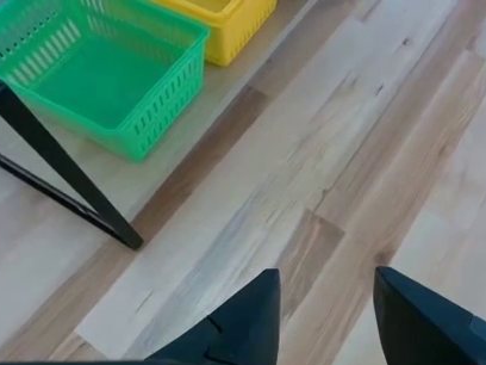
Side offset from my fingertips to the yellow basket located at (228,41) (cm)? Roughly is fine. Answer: left: 6
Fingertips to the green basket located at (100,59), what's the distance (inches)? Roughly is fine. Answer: 14
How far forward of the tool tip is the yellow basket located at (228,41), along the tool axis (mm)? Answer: 247
